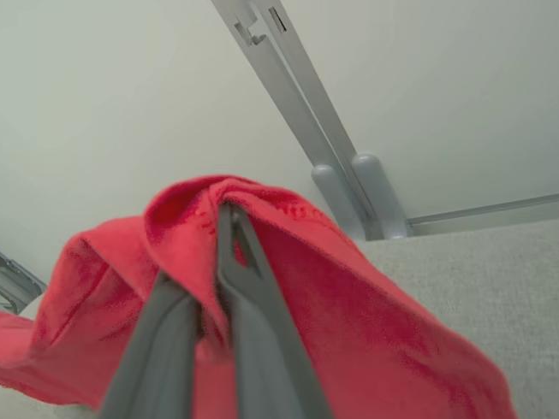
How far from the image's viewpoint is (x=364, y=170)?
2.276ft

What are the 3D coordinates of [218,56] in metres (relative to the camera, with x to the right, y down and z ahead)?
(-0.086, -0.220, 0.591)

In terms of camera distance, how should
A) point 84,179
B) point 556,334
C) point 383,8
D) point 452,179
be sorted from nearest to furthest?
point 556,334
point 383,8
point 452,179
point 84,179

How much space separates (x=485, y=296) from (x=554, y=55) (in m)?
0.354

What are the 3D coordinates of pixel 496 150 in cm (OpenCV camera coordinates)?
(29.1, -8.3, 63.1)

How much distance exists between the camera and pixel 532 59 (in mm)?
528

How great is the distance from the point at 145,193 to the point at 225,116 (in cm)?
27.5

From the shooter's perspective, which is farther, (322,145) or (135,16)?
(322,145)

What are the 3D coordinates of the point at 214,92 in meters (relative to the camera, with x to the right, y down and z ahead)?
(-0.099, -0.180, 0.635)

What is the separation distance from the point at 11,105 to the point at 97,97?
19.7 cm

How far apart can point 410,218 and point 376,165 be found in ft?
0.429

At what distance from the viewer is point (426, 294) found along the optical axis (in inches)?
13.17

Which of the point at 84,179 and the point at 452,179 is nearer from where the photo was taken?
the point at 452,179

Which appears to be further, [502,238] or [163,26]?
[163,26]

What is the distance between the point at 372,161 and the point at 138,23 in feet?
1.338

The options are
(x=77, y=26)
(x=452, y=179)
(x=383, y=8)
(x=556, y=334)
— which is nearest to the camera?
(x=556, y=334)

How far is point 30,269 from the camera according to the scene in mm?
1156

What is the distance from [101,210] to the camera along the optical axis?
893mm

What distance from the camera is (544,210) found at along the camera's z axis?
0.696 meters

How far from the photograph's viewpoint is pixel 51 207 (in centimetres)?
91.9

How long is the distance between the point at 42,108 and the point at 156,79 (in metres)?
0.255

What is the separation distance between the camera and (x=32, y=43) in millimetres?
612

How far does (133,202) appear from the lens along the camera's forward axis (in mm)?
853
